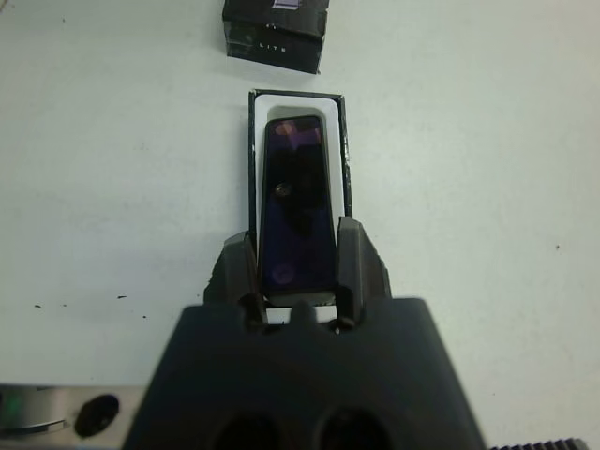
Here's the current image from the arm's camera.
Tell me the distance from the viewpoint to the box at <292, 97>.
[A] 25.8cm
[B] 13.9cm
B
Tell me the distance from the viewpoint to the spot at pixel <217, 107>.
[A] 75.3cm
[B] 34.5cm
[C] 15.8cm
C
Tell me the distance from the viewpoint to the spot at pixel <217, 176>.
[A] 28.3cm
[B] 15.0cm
B
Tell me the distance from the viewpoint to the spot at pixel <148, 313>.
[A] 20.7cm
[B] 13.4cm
B
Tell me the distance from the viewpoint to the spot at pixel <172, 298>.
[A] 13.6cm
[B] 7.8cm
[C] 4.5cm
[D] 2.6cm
A
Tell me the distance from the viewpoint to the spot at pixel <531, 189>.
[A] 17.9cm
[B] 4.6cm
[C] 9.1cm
A
